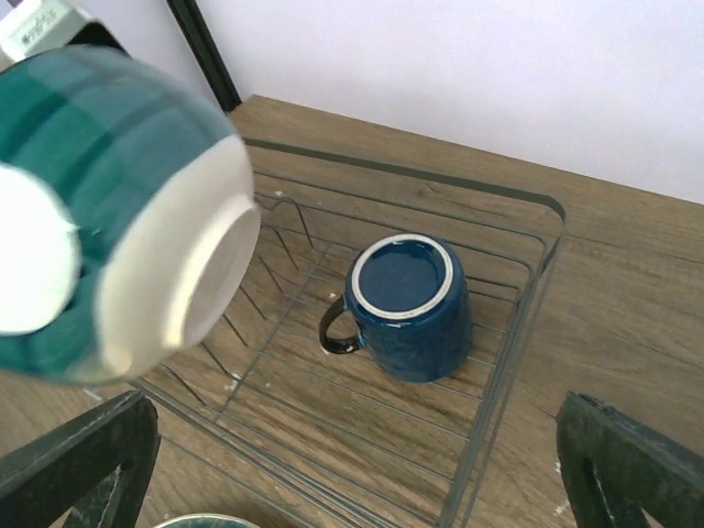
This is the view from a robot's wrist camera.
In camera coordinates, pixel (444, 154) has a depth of 52 cm.
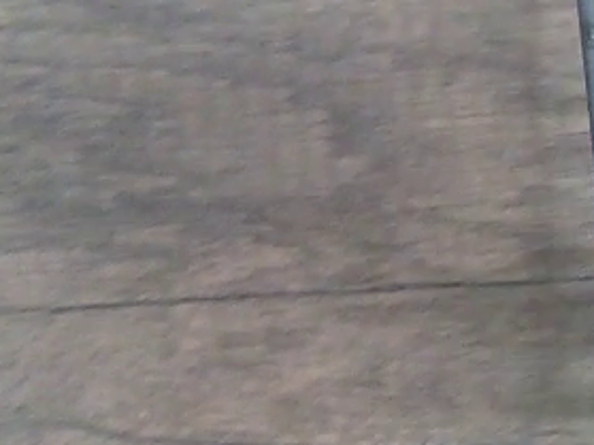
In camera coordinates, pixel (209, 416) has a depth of 16 cm.
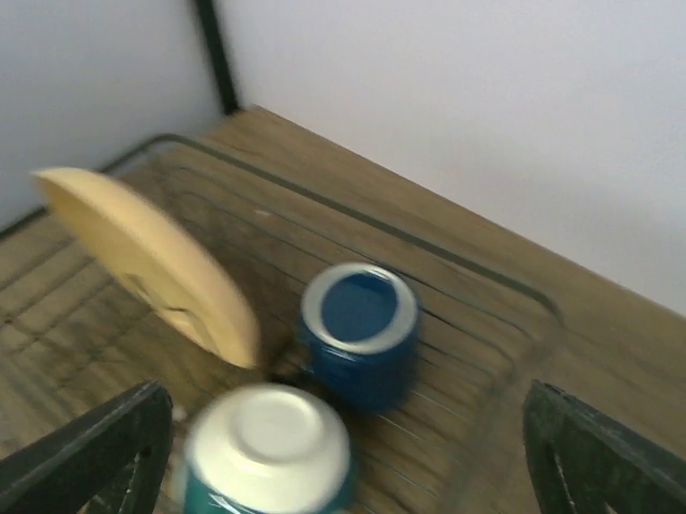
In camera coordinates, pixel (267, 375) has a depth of 37 cm.
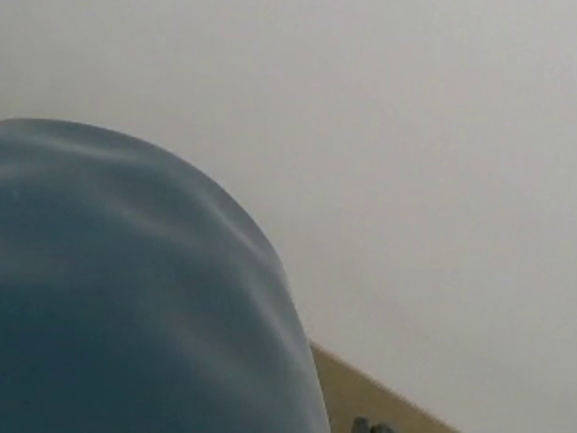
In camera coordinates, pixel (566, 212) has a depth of 38 cm.
